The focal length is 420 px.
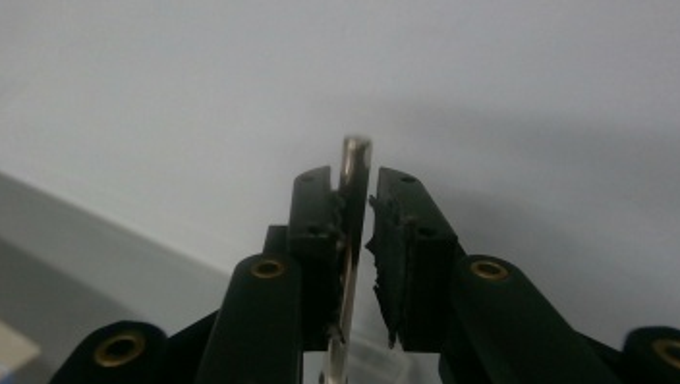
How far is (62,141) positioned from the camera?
219 mm

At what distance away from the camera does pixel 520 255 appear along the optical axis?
0.408ft

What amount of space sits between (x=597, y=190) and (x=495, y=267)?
74mm

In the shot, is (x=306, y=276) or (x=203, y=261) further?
(x=203, y=261)

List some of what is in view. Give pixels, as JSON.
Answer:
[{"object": "metal pin", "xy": [352, 161]}]

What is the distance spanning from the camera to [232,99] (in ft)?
0.630

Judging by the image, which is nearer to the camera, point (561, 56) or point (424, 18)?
point (561, 56)

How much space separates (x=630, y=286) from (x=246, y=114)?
14.9cm

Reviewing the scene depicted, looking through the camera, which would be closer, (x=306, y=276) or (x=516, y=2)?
(x=306, y=276)

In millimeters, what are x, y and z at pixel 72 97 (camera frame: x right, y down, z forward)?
(-158, -56, 236)

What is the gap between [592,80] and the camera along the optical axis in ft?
0.468

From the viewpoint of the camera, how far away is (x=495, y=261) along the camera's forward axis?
0.074 metres

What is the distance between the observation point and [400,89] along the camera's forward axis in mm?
164

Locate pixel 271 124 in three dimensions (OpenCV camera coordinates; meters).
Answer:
(-0.029, -0.029, 0.177)

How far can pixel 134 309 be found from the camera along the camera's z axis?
155mm

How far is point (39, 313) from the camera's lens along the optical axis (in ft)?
0.553

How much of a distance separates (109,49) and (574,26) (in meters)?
0.246

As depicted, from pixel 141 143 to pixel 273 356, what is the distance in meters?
0.175
